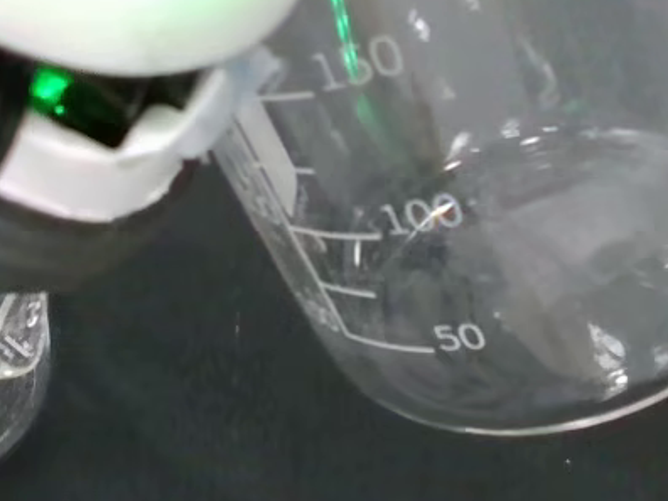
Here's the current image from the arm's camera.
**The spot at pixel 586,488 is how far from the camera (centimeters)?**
29.6cm

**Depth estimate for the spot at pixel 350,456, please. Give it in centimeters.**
28.4cm

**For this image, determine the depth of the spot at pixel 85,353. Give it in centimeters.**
27.9cm

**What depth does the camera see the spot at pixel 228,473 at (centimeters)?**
27.4cm

